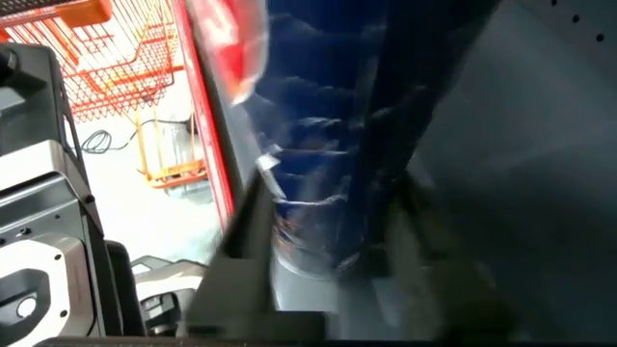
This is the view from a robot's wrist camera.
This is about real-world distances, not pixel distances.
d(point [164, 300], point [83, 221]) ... 53.0 cm
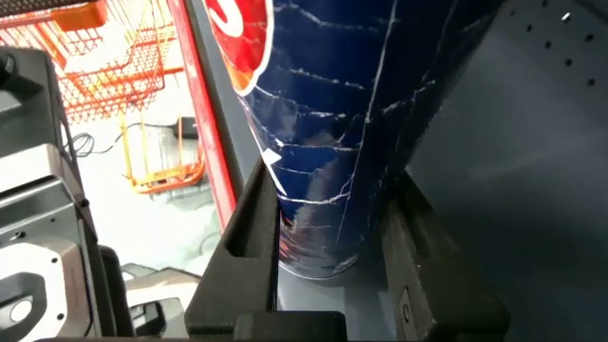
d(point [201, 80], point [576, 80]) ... 33.3 cm
